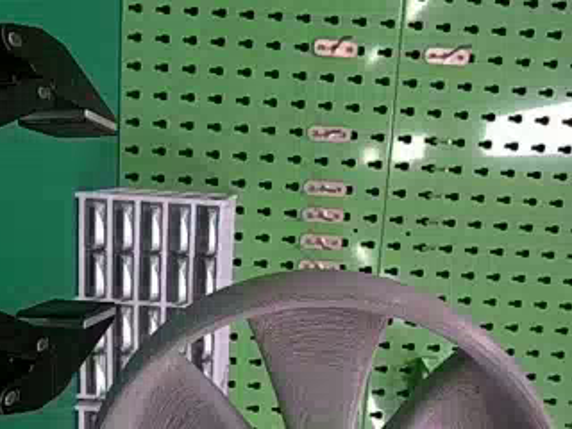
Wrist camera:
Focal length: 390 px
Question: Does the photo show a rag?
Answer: no

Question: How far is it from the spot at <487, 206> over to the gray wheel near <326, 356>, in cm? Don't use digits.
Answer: sixty-two centimetres

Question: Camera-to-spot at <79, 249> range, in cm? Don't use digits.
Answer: fifty-seven centimetres

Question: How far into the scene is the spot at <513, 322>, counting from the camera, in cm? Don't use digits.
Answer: seventy-six centimetres

